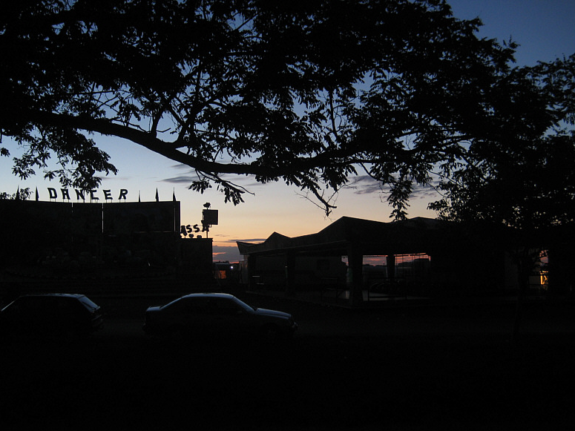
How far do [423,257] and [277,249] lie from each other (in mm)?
11267

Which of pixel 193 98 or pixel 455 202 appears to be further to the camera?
pixel 455 202

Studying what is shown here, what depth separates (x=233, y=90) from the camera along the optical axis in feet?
30.8

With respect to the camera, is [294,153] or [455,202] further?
[455,202]

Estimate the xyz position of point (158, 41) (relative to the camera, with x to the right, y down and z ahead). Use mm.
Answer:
(-2299, -3091, 8829)

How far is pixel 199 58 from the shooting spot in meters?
9.08

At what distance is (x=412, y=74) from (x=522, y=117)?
206cm

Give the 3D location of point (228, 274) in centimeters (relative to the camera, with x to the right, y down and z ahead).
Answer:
(-620, 619, 5190)

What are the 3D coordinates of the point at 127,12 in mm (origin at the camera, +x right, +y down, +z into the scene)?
(-2753, -3492, 8508)

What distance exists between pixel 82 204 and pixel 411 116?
214ft

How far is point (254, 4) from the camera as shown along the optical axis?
8905 millimetres

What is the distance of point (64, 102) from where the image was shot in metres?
10.8

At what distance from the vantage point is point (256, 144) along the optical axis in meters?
10.0

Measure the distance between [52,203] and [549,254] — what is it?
6463 centimetres

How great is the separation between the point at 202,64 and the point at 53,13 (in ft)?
8.89

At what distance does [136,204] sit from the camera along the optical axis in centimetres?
6803

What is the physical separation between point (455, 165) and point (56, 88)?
8088 mm

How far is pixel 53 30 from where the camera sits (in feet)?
28.4

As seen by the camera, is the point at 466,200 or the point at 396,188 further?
the point at 466,200

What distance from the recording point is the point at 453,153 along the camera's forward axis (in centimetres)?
887

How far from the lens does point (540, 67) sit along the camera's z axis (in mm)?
9072
